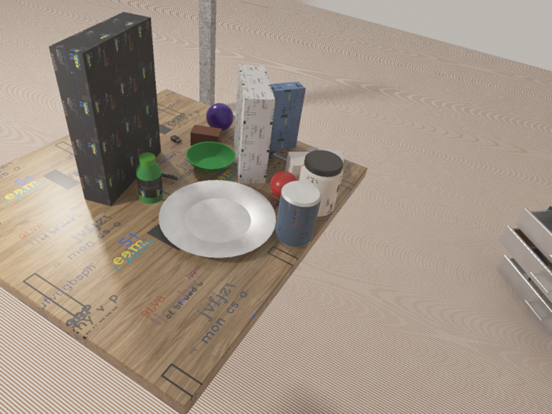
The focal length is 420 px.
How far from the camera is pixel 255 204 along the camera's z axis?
86.7 cm

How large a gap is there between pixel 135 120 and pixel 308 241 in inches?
16.67

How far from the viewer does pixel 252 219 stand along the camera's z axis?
0.84 metres

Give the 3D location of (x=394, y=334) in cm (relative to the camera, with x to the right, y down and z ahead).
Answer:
(46.2, 50.0, 162.5)

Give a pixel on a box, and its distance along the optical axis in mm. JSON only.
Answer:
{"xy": [253, 123], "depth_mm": 840}

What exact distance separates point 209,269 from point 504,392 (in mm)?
1326

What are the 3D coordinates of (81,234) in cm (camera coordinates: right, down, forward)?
(-35.6, 5.0, 76.3)

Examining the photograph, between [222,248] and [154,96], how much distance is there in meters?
0.38

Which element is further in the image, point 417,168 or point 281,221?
point 417,168

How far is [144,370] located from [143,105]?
52.1 cm

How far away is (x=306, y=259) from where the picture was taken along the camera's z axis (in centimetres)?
187.9

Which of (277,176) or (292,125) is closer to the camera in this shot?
(277,176)

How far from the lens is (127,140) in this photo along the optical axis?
829 mm

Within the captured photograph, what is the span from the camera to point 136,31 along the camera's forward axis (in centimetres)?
76.0

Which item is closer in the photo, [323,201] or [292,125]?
[323,201]

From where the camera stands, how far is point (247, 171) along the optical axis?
0.92 m

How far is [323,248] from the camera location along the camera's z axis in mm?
1945

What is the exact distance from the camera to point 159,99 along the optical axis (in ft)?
3.92

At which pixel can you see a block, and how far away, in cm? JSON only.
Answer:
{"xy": [205, 134], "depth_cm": 100.4}

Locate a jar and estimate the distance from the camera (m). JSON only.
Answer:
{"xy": [323, 176], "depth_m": 0.808}
